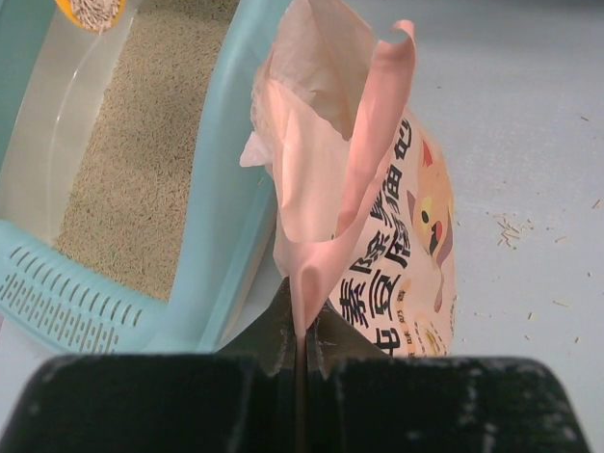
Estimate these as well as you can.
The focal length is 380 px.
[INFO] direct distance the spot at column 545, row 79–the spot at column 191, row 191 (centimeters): 33.3
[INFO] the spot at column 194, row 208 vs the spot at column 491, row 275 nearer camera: spot at column 194, row 208
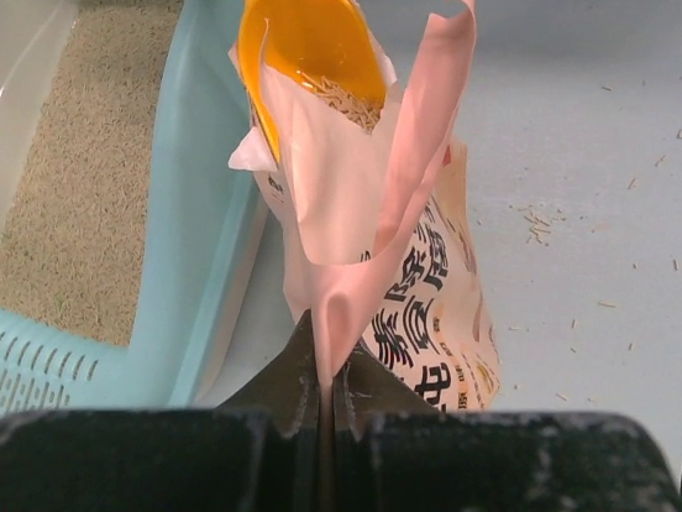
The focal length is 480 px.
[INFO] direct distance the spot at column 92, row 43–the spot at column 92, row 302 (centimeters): 27.2
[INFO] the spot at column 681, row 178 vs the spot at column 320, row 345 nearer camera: spot at column 320, row 345
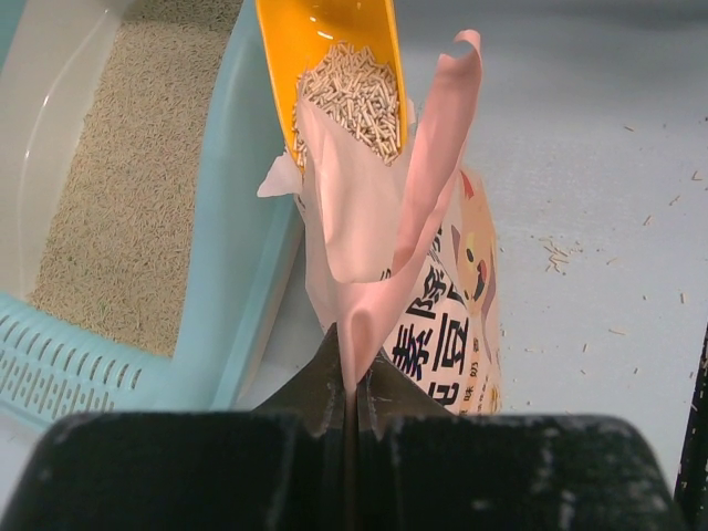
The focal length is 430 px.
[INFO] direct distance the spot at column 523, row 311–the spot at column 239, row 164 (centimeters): 25.2
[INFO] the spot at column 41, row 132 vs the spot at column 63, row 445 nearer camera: spot at column 63, row 445
